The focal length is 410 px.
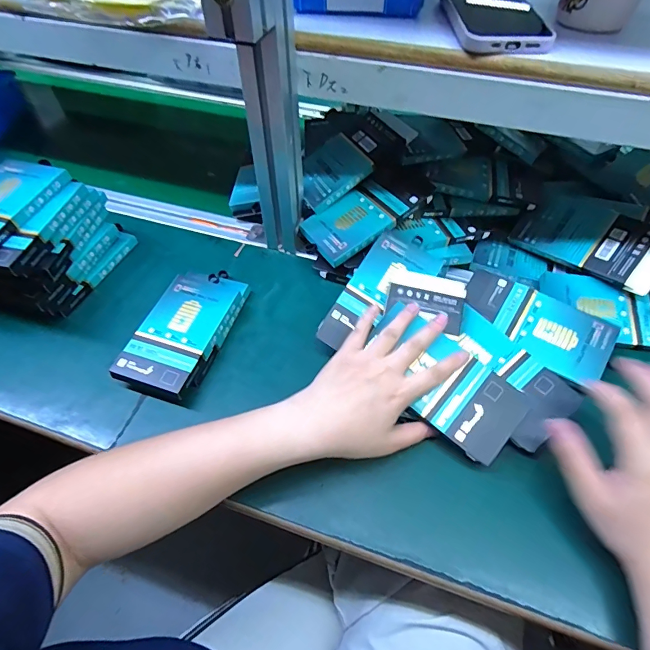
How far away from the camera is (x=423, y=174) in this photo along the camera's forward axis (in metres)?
0.504

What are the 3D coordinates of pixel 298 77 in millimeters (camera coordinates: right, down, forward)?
(-25, -235, 391)

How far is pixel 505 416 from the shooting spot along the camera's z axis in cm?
36.6

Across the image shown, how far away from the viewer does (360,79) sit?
380 millimetres

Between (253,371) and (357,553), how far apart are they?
0.642ft

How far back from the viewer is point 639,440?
0.300m

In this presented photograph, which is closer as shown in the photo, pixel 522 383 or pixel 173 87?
pixel 522 383

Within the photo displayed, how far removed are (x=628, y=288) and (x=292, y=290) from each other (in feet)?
1.204

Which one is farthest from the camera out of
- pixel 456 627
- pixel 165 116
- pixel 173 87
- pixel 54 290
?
pixel 165 116

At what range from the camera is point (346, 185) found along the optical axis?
494 mm

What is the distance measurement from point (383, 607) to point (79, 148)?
1.122 m

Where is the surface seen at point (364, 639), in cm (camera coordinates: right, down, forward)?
(3.9, 30.9, 40.3)

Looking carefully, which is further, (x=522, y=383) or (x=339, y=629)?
(x=339, y=629)

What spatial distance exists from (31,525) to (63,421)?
13.6cm

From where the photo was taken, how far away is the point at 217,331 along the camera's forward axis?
0.434 m

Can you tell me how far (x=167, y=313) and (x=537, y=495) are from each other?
39.8 cm

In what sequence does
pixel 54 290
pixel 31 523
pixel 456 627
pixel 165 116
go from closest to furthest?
pixel 31 523, pixel 456 627, pixel 54 290, pixel 165 116

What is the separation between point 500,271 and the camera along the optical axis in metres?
0.493

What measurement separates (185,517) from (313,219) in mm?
345

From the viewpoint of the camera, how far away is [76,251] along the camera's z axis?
468 millimetres

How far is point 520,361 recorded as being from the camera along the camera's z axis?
0.404 meters

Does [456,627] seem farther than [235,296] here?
No

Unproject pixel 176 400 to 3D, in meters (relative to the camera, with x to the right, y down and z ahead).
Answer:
(-0.143, 0.073, 0.394)
